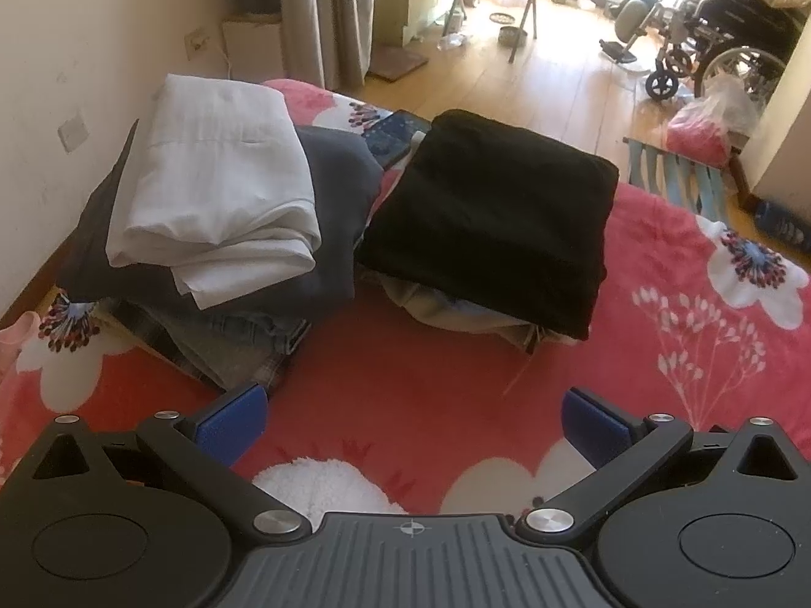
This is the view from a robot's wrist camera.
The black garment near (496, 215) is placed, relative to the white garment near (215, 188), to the right in this shot.
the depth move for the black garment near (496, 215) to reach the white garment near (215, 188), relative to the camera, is closer
